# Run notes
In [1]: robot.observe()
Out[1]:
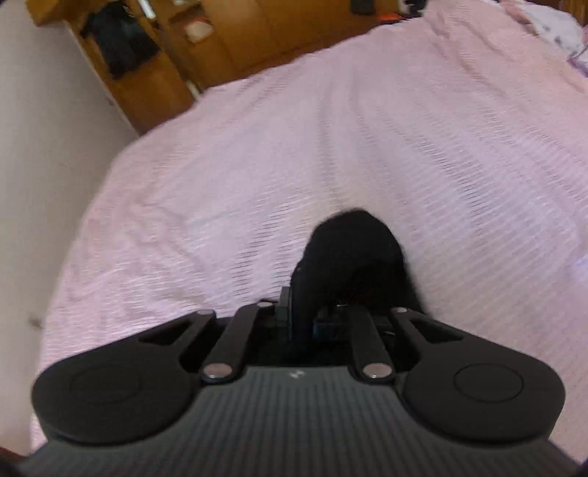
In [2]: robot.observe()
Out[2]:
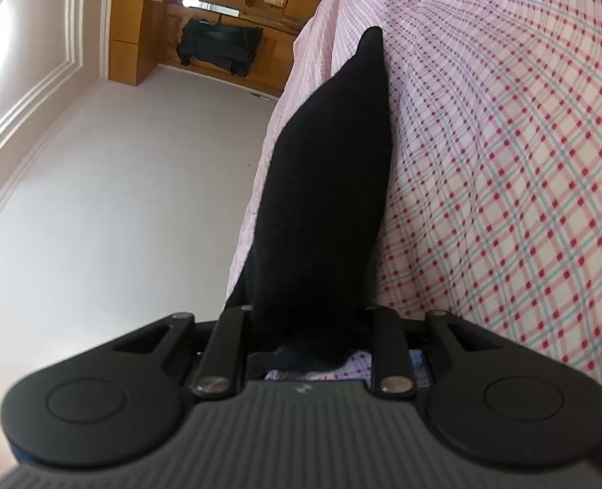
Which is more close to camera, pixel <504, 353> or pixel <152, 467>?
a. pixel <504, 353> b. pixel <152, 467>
b. pixel <152, 467>
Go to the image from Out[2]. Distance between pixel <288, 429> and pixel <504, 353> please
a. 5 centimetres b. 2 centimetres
a. 5 centimetres
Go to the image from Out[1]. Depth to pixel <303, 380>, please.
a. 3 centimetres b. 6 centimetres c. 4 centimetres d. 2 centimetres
b. 6 centimetres
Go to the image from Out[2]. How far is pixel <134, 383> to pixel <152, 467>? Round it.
2 centimetres
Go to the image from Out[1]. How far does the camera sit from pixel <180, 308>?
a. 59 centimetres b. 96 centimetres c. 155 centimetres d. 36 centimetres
d. 36 centimetres
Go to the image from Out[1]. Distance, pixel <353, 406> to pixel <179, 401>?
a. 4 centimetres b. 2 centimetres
a. 4 centimetres
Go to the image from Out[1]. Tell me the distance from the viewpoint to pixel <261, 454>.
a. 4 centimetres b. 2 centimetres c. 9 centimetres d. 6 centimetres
a. 4 centimetres
